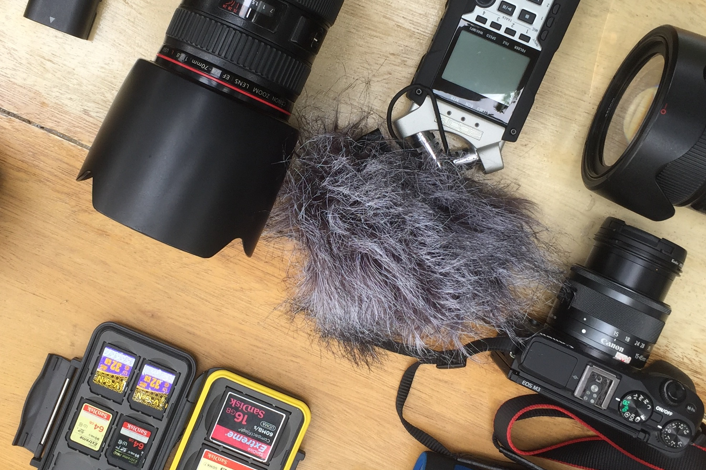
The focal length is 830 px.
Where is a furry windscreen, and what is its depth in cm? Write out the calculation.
Position in the image: (405, 246)
Endpoints: (279, 200), (549, 297)
Size in pixels = sqrt((549 - 279)**2 + (297 - 200)**2) = 287 px
True size ~ 15.8 cm
Depth = focal length * true size / size in pixels = 830 * 15.8 / 287 = 45.7 cm
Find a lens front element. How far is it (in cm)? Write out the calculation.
Position in the image: (633, 109)
Endpoints: (605, 165), (660, 54)
Size in pixels = sqrt((660 - 605)**2 + (165 - 54)**2) = 124 px
True size ~ 7.1 cm
Depth = focal length * true size / size in pixels = 830 * 7.1 / 124 = 47.5 cm
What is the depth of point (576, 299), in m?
0.462
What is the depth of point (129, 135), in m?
0.414
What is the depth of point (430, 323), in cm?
45.9
